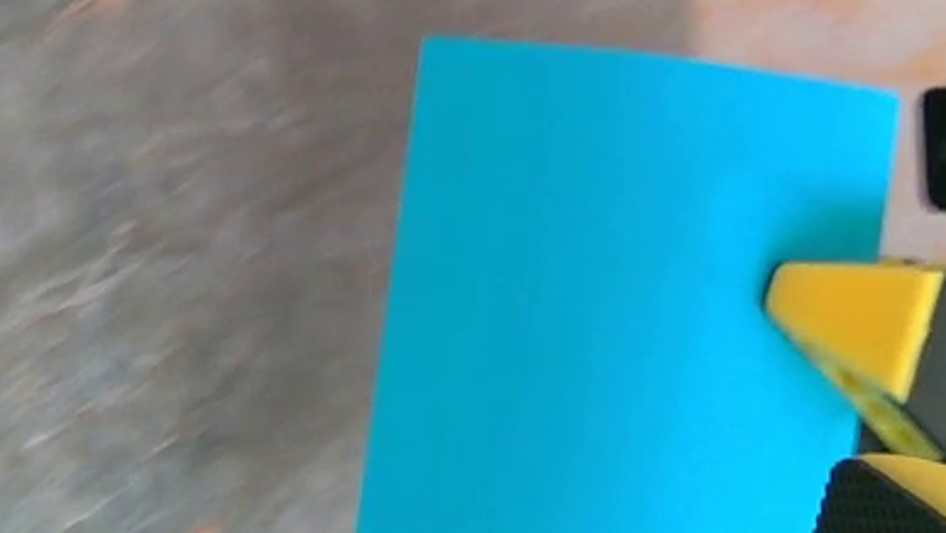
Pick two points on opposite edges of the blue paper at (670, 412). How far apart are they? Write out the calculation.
Physical span ≈ 13.1 cm
Endpoints: (380, 372), (852, 438)
Apparent span = √((852 − 380)² + (438 − 372)²) = 477 px
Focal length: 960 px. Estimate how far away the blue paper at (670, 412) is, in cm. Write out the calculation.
Depth = focal length × physical span / apparent span = 960 × 13.1 / 477 = 26.4 cm
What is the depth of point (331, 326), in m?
0.35
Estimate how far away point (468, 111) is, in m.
0.28
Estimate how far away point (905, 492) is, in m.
0.08
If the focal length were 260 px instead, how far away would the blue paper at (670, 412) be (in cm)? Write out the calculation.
Depth = focal length × physical span / apparent span = 260 × 13.1 / 477 = 7.1 cm
